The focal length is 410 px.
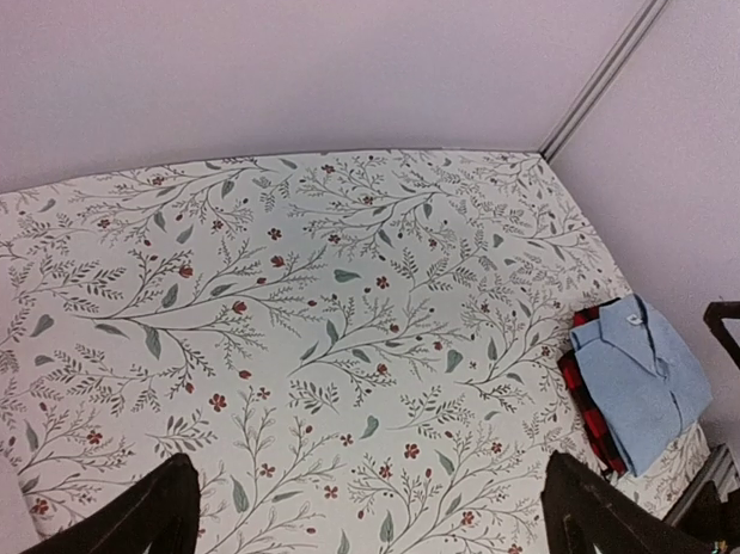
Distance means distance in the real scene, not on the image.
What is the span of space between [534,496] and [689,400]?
30.2 cm

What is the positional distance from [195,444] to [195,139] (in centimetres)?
38.0

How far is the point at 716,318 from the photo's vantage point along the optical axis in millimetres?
212

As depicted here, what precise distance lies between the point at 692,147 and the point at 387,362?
0.649 meters

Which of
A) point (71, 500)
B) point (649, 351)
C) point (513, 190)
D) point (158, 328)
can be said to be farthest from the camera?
point (513, 190)

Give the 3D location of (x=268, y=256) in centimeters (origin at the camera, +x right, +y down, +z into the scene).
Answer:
(-11.7, -2.4, 46.0)

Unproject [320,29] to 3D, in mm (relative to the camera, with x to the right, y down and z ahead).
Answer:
(-59, -296, 423)

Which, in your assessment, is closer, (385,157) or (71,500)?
(71,500)

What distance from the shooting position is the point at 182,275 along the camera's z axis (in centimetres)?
41.2

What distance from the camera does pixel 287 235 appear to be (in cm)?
48.4

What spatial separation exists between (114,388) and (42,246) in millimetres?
202

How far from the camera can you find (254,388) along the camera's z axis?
37.5cm

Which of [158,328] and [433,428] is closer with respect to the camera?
[158,328]

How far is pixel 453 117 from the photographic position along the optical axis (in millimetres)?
645

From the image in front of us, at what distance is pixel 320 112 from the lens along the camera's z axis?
53.8cm

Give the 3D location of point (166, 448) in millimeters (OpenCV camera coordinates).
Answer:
(-184, 156, 317)

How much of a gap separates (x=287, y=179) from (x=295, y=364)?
25.9 cm

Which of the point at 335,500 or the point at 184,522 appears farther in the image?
the point at 335,500

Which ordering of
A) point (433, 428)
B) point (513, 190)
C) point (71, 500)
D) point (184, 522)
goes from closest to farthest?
point (184, 522)
point (71, 500)
point (433, 428)
point (513, 190)

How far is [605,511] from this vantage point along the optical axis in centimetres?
6.3

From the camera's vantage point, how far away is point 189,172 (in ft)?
1.602

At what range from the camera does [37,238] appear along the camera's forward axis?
371 mm

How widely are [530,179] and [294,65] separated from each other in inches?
19.31
